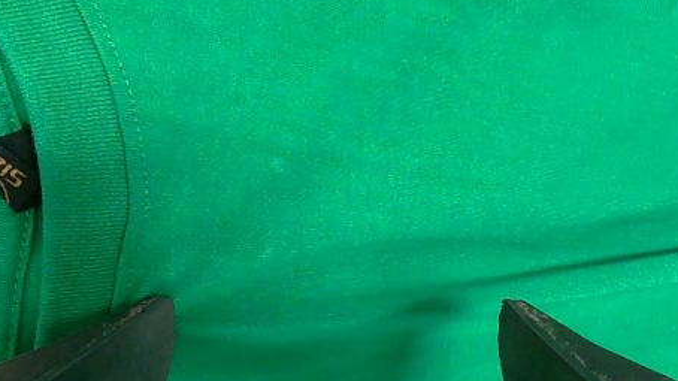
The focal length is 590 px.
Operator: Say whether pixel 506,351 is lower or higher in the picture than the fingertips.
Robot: lower
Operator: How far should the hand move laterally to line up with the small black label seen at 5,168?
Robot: 6.9 cm to the left
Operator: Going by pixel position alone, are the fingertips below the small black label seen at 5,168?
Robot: yes
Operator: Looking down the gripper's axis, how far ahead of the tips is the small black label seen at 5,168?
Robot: 0.9 cm
